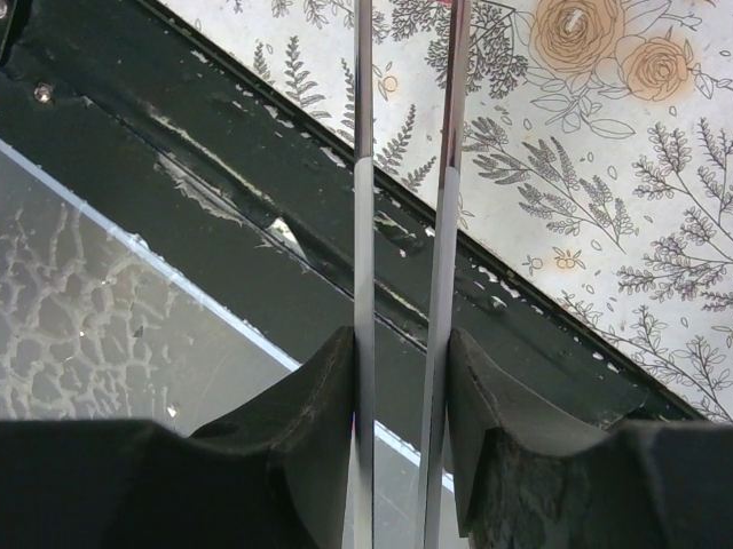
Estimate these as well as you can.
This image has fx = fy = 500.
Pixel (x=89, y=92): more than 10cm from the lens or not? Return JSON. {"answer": true}
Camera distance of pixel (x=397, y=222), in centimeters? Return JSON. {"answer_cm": 27.1}
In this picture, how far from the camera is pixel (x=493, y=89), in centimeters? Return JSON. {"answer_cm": 23.8}
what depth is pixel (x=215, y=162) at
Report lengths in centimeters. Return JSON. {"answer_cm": 29.4}
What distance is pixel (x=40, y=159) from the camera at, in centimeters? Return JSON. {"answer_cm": 32.4}
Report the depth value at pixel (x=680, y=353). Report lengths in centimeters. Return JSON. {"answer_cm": 24.6}
